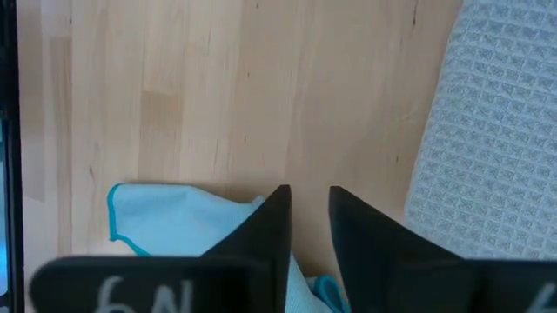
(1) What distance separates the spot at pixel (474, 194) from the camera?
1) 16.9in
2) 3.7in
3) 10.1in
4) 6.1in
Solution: 4
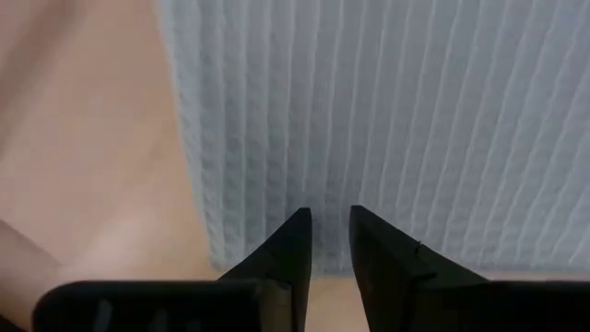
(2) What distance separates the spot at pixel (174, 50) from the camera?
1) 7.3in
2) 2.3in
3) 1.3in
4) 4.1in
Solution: 4
